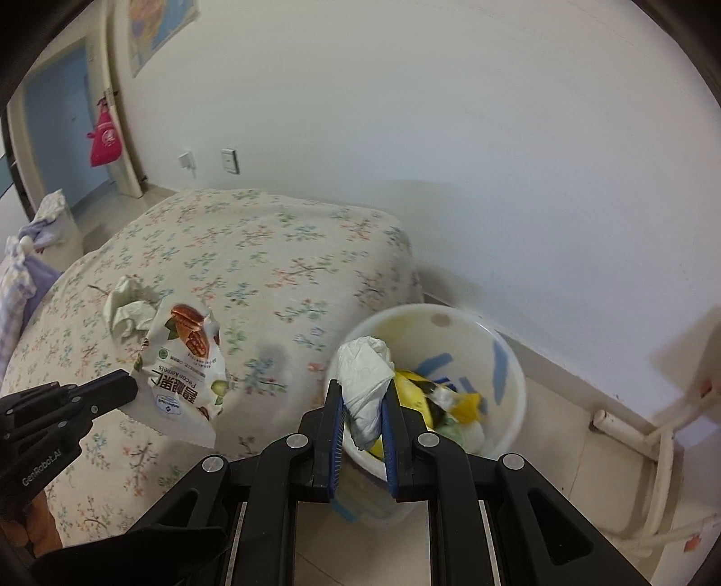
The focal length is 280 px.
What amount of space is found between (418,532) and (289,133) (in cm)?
83.3

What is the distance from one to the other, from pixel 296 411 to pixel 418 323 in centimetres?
16.3

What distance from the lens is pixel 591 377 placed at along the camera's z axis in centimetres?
43.9

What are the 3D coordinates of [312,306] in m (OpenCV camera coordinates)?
(-0.050, -0.011, 0.276)

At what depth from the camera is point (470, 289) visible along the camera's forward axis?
0.531 m

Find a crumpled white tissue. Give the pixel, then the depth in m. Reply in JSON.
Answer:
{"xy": [362, 374], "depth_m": 0.114}

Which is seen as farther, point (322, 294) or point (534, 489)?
point (322, 294)

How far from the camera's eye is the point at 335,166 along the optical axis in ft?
1.744

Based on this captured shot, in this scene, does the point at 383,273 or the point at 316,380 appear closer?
the point at 316,380

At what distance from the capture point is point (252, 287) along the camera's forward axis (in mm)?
300

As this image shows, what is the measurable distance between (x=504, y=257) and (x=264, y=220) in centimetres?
40.6

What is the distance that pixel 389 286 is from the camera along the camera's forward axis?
33.7 centimetres

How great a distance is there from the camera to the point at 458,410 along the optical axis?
0.259m

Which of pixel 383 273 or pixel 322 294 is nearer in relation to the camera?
pixel 322 294

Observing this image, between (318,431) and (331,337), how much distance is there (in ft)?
0.588

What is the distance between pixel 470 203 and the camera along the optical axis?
41.5 centimetres

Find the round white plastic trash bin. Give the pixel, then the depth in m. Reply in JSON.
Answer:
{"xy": [511, 360], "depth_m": 0.243}

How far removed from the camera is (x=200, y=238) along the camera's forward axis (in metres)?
0.377

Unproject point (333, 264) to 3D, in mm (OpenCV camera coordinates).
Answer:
(-33, -61, 316)
